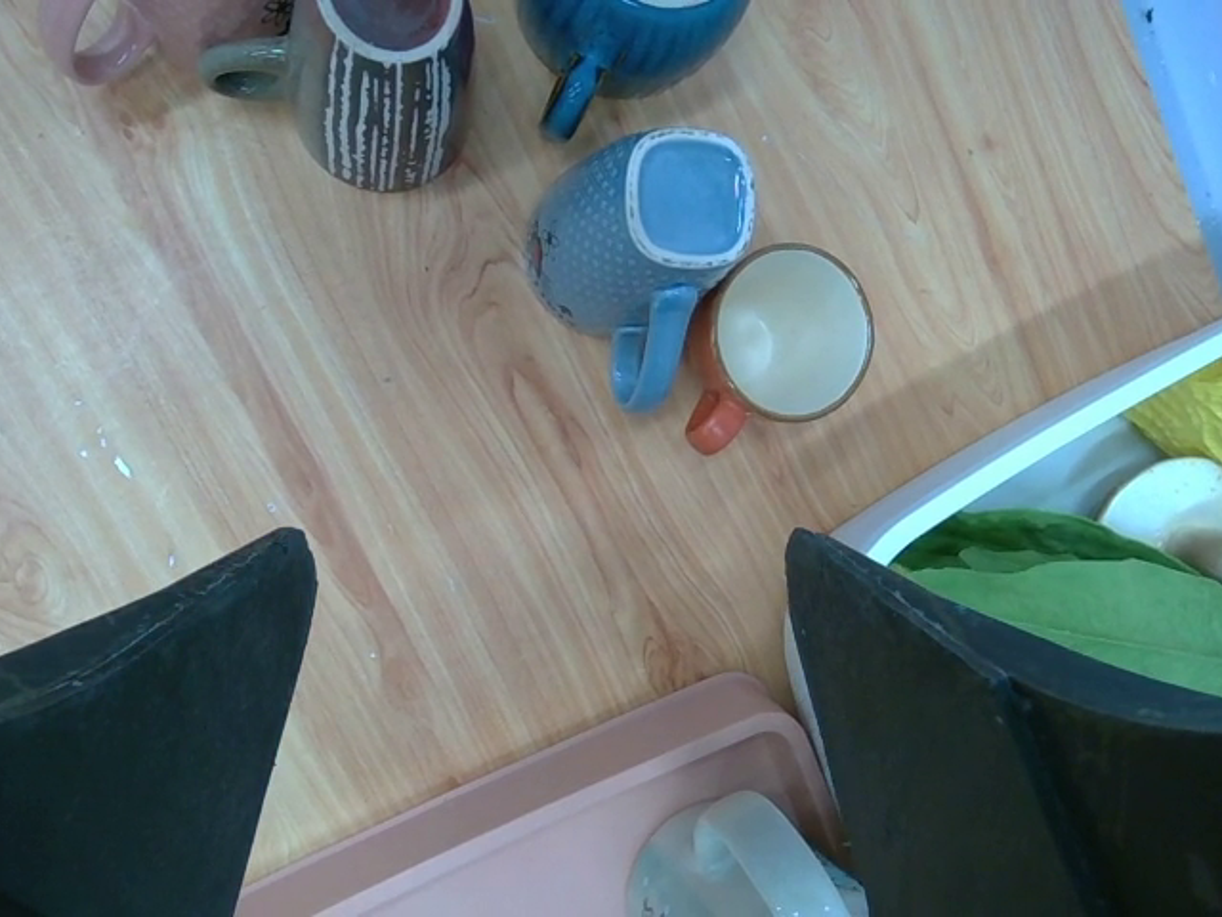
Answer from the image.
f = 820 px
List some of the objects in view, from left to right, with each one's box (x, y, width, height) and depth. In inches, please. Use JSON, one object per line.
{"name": "black striped mug", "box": [199, 0, 276, 191], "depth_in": 9.3}
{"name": "pink tray", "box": [237, 674, 609, 243], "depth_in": 12.8}
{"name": "blue mug", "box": [525, 128, 231, 285], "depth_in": 10.0}
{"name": "orange white mug", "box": [685, 243, 189, 212], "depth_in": 11.7}
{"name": "green leafy vegetable", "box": [894, 510, 305, 65], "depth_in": 12.6}

